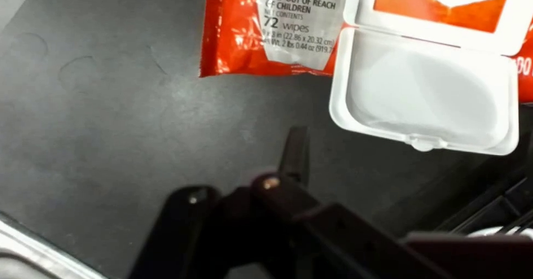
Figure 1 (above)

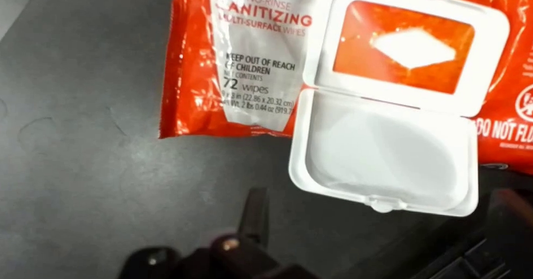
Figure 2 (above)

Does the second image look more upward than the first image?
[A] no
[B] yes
[B] yes
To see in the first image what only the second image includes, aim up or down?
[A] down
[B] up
[B] up
